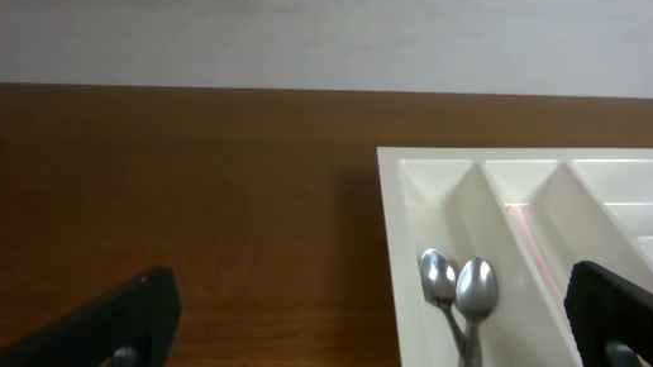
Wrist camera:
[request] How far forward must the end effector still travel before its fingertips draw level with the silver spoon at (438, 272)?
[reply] 6.2 inches
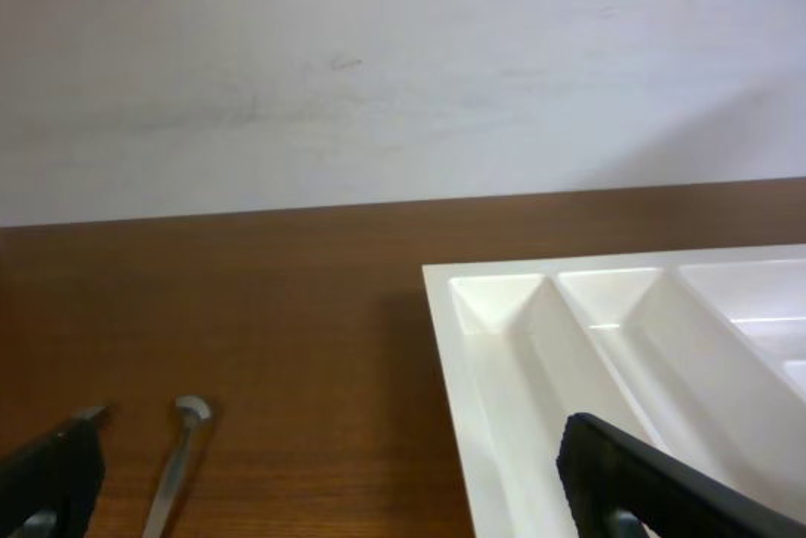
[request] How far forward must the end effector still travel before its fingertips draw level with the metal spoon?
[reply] 7.5 inches
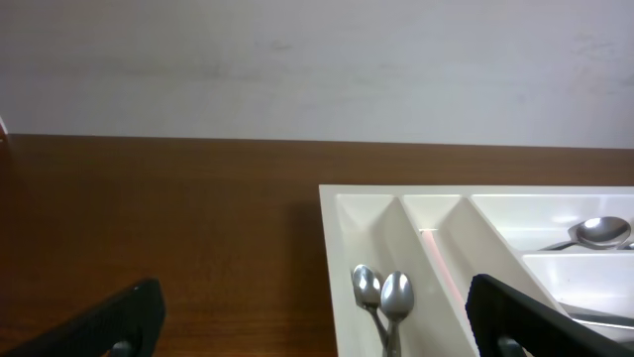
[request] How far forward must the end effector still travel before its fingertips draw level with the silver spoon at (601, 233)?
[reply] 9.5 inches
